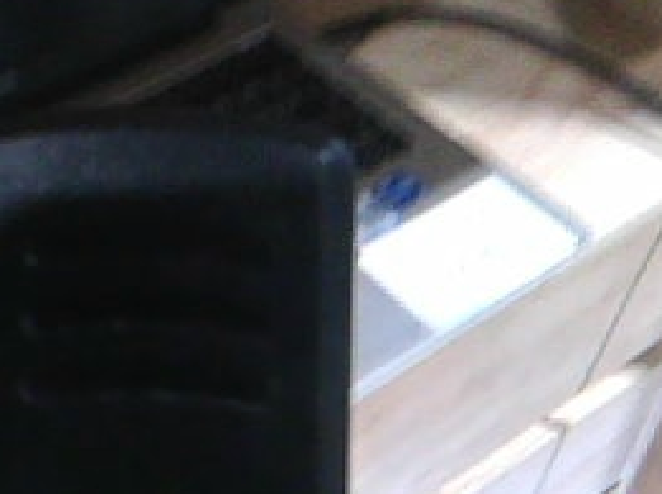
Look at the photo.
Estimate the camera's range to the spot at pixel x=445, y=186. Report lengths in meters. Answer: 0.541 meters.
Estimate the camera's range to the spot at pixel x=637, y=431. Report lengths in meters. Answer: 0.777 meters.
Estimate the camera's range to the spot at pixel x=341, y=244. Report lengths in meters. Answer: 0.098 meters.
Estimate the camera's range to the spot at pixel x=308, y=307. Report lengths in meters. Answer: 0.095 meters.
